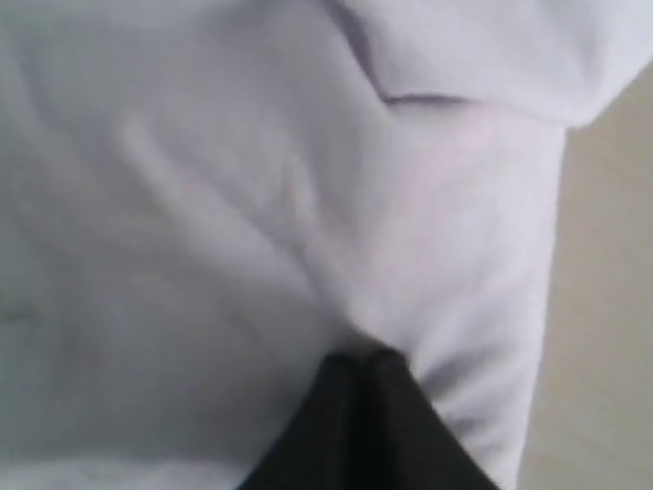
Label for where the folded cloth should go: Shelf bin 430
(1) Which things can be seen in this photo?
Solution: Pale cloth, beige surface, dark gripper
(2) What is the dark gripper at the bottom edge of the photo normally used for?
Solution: It is used for grasping and picking up objects.
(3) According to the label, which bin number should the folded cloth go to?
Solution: Bin 430
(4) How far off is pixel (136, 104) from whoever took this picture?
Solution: 0.111 m.
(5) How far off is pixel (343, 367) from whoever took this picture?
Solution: 0.114 m.
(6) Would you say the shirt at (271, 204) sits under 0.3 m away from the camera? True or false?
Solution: True.
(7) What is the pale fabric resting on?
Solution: A plain beige surface
